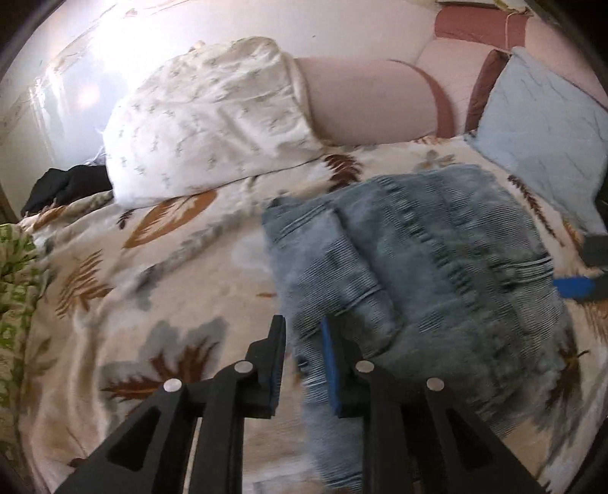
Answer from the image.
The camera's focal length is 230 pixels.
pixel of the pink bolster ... (369, 103)
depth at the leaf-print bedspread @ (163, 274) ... 22.1 cm.
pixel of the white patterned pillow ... (213, 122)
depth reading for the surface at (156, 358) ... 15.8 cm.
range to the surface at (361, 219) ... 14.4 cm.
